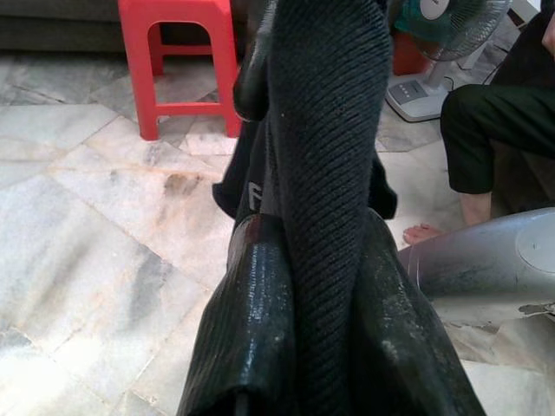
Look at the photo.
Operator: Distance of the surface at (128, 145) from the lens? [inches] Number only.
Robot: 42.9
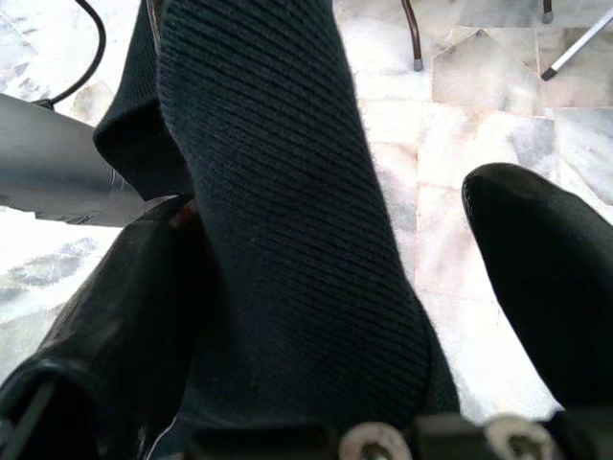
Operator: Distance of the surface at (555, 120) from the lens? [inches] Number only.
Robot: 39.6
